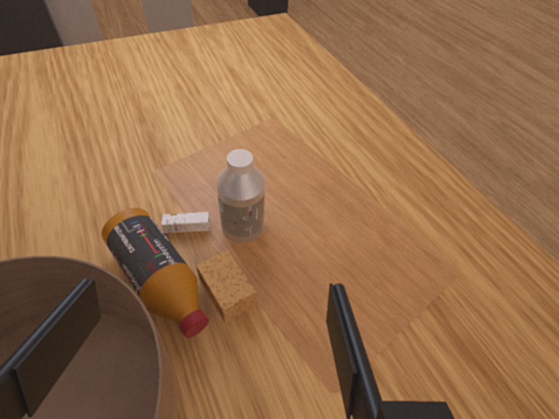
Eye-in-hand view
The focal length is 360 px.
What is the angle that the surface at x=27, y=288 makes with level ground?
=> about 88°
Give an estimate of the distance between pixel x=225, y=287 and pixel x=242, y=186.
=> about 11.9 cm
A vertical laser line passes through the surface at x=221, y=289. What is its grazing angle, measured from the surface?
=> about 90°
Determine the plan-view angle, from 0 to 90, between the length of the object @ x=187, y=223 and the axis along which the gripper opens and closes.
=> about 6°
